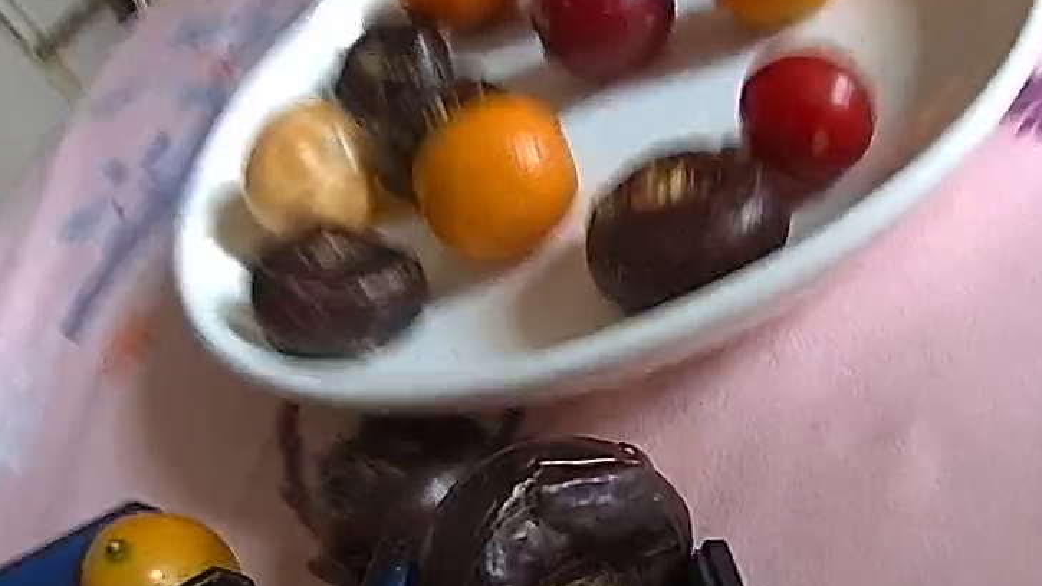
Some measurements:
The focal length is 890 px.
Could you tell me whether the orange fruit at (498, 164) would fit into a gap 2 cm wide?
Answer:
No
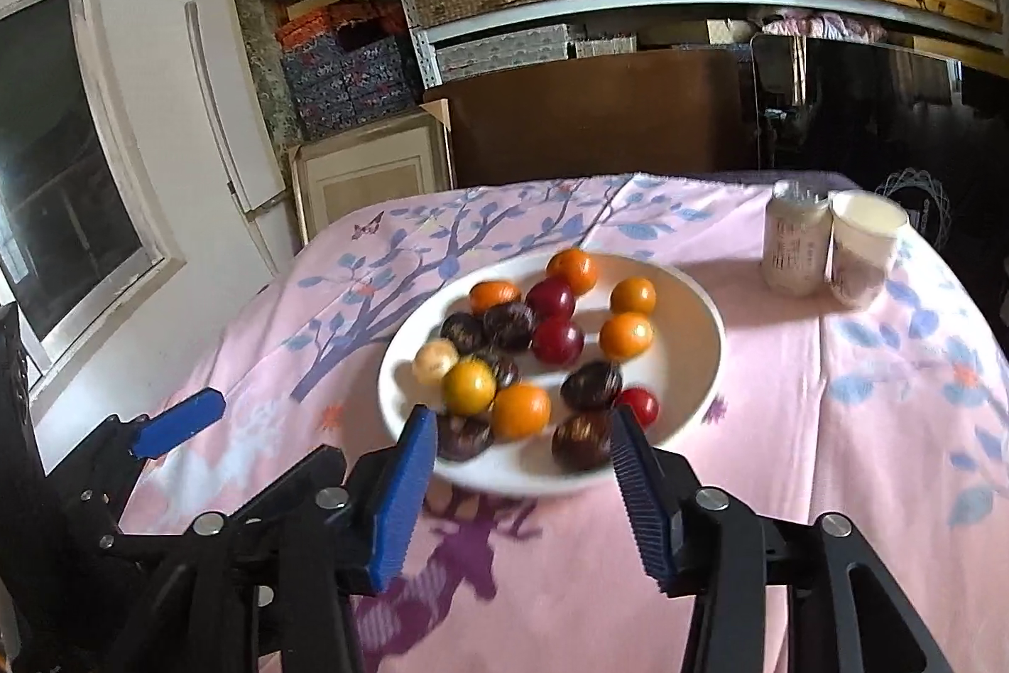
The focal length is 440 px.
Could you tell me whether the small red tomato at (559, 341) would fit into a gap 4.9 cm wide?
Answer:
Yes
